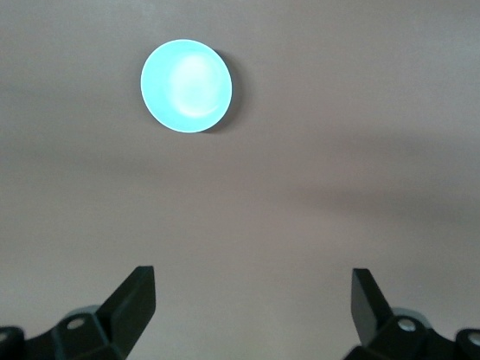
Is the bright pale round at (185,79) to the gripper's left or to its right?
left
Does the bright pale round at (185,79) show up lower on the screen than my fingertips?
no
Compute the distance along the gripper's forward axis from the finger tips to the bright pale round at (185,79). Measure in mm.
322
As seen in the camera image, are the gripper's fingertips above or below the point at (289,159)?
below
